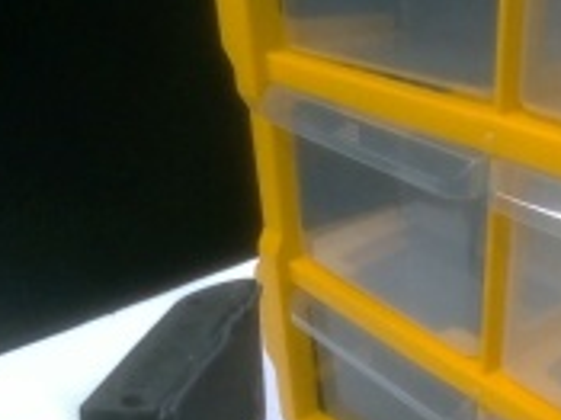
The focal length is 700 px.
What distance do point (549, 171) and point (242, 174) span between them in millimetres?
446

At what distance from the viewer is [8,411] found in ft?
1.445

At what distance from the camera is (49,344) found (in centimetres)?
49.8

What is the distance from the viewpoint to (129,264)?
598 mm

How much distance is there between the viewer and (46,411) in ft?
1.433

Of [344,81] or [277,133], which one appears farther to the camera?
[277,133]

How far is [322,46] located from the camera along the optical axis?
0.273m

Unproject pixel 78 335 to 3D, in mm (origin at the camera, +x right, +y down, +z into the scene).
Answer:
(-136, 87, 505)

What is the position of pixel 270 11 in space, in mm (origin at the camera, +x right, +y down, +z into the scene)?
(-2, -78, 288)

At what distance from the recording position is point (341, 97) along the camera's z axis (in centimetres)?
25.7

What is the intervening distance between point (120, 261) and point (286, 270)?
0.293 meters

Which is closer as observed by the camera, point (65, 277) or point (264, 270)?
point (264, 270)

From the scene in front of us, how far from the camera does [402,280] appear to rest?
274 mm

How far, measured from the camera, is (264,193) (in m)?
0.327

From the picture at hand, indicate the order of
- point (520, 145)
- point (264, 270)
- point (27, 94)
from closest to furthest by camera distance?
point (520, 145), point (264, 270), point (27, 94)

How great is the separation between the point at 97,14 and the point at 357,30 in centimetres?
32.9

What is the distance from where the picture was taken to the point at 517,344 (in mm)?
227

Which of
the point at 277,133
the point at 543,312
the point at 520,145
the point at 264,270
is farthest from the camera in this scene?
the point at 264,270

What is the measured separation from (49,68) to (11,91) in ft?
0.097

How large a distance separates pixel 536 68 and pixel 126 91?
0.416 metres

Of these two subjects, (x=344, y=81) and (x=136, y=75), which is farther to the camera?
(x=136, y=75)

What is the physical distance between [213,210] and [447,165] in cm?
41.3

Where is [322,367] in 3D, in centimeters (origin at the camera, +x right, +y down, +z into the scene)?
(2.2, 8.1, 35.5)
